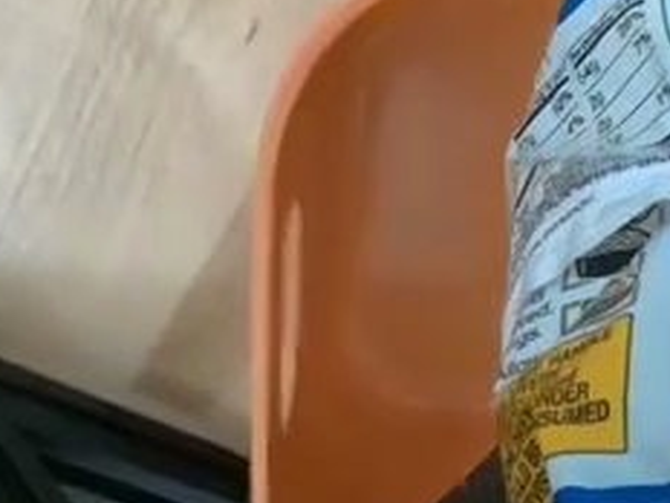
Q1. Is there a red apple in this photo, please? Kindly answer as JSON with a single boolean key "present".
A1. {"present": false}

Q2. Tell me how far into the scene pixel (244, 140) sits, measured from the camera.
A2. 0.233 metres

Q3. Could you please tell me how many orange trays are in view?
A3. Just one

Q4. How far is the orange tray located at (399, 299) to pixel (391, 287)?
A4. 0.004 metres

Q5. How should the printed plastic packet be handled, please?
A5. Grip it gently, without tearing it

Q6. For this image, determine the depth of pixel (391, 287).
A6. 0.246 metres

